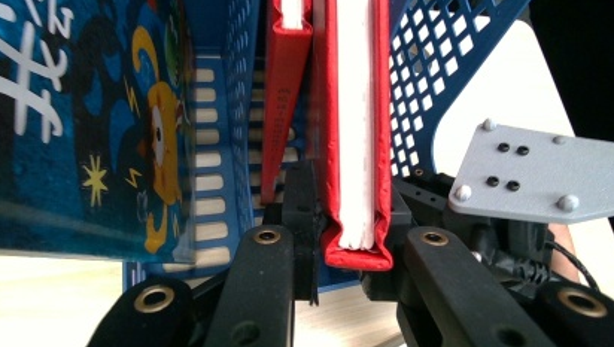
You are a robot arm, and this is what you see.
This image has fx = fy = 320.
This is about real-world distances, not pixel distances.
- est. distance point (167, 48) to point (519, 151): 8.5in
- point (76, 189) to point (480, 221) straight line: 5.9in
- distance camera to point (343, 93): 2.9in
- depth to point (167, 48): 8.6in
